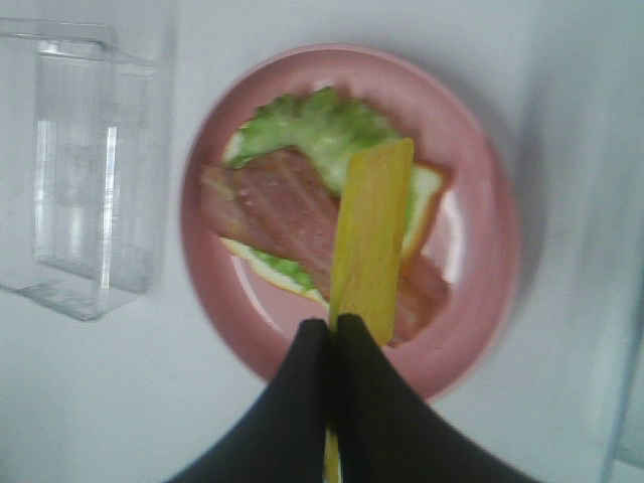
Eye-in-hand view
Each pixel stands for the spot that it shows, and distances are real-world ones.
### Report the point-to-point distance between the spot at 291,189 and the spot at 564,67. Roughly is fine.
155mm.

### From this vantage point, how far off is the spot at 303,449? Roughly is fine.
68mm.

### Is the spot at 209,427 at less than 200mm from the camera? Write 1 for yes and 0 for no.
0

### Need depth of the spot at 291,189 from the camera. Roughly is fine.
285mm.

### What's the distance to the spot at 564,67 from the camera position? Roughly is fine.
258mm.

